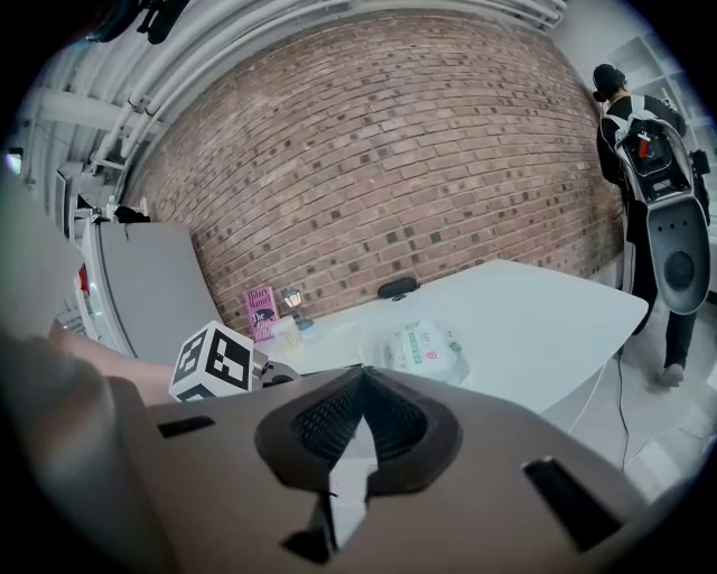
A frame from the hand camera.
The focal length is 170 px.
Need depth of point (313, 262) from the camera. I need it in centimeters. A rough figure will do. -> 73 cm
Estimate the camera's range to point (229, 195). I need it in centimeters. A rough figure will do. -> 68 cm
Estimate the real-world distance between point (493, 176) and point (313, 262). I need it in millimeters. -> 912 mm
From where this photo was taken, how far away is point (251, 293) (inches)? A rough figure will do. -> 30 in
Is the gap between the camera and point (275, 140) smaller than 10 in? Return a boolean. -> false
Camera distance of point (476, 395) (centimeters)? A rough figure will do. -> 6 cm
